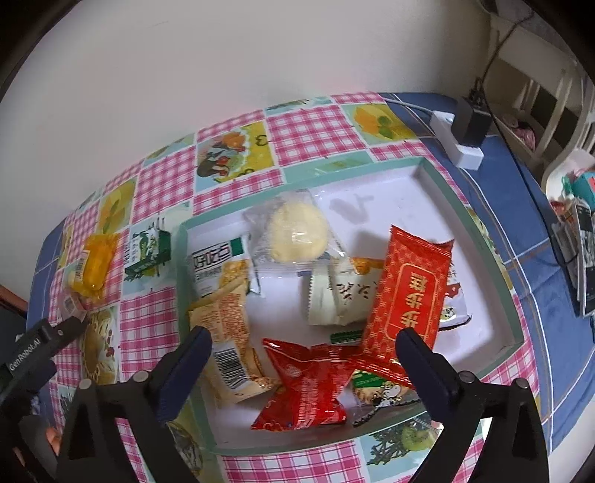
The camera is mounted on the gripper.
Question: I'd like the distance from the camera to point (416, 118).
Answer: about 0.297 metres

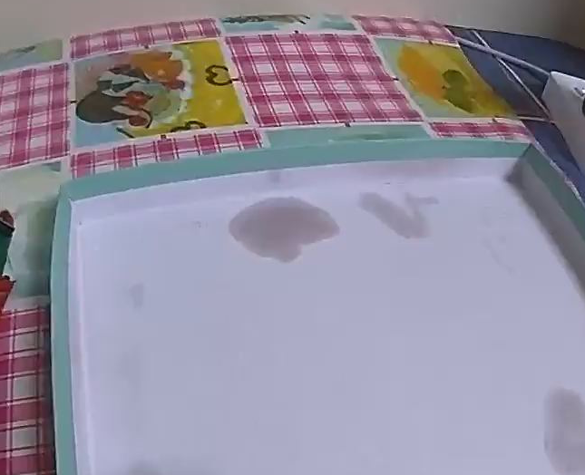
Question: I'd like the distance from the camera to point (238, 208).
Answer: about 0.306 metres

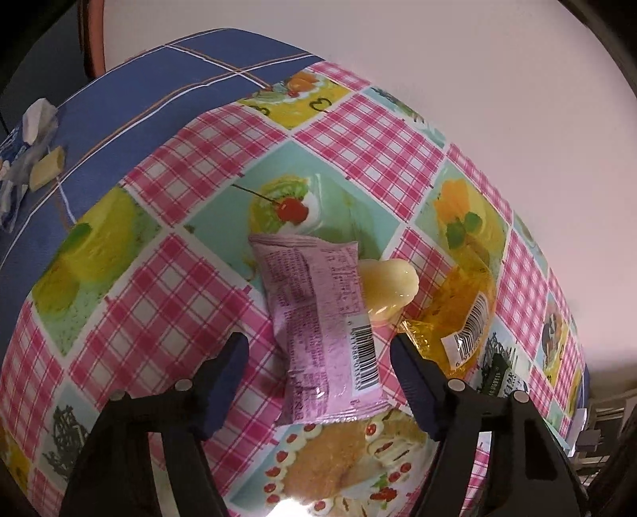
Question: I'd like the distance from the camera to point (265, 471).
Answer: about 0.103 metres

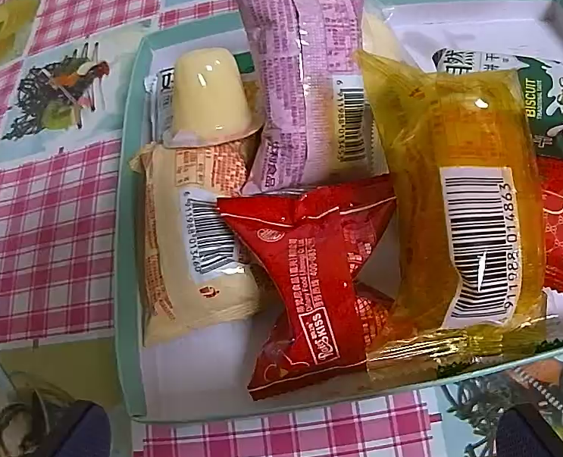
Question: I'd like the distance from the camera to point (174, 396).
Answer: about 0.186 metres

